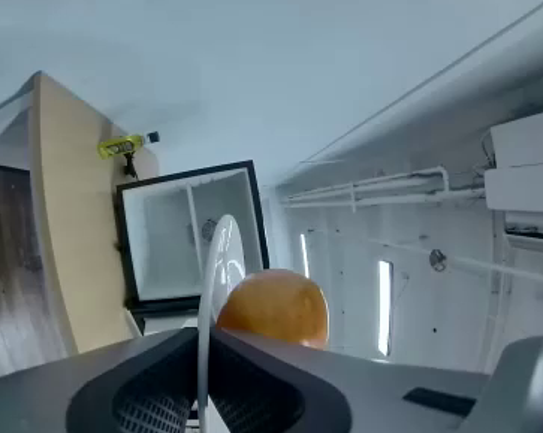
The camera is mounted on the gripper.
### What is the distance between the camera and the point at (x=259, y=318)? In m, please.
0.11 m

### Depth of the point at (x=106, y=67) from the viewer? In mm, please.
398 mm

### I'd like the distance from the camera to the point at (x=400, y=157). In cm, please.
269 cm

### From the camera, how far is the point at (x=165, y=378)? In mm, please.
69 mm

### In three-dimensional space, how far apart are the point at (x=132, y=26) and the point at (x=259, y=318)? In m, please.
0.55 m

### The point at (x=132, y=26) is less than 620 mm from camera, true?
yes

